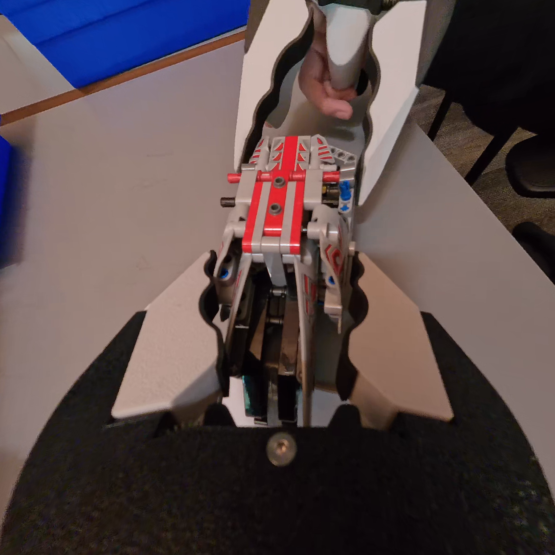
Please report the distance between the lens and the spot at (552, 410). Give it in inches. 5.5 in
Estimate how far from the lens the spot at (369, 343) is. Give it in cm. 7.7 cm
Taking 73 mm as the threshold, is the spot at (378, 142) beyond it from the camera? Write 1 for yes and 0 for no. 1
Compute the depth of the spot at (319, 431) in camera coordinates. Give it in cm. 5.3 cm
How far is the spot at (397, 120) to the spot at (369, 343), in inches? 4.9 in
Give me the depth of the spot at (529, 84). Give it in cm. 20.7 cm
